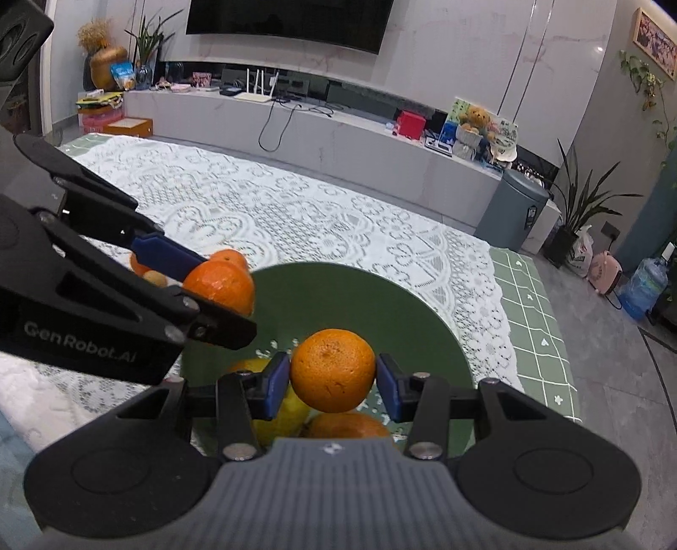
**How far does point (x=436, y=184) lie from the point of view of this shot?**
Roughly 4.9 ft

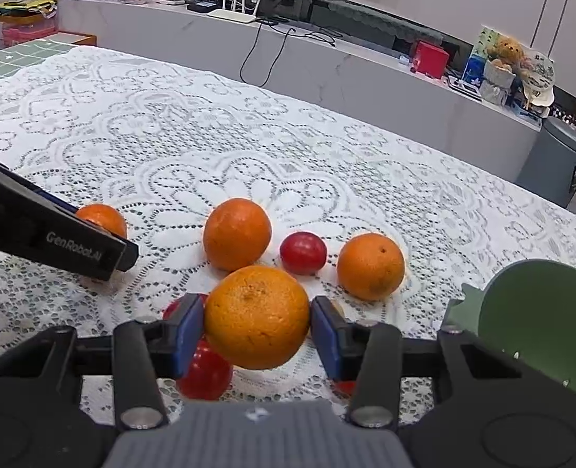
**How far does point (x=365, y=204) lie from the point of view of this shot?**
Roughly 1.2 ft

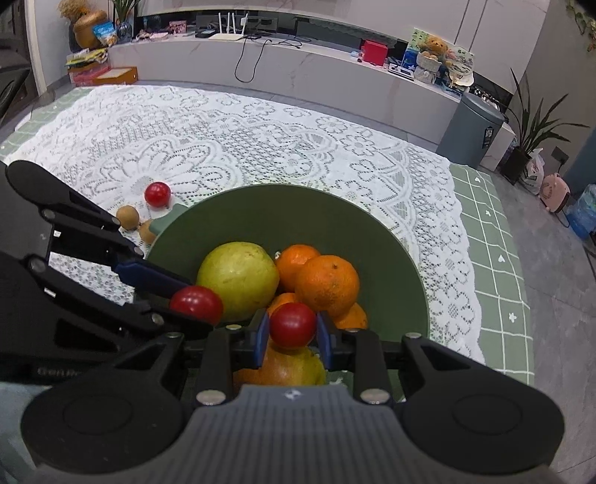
**How far does point (x=148, y=107) lie from the point of view of this shot?**
Roughly 1.5 ft

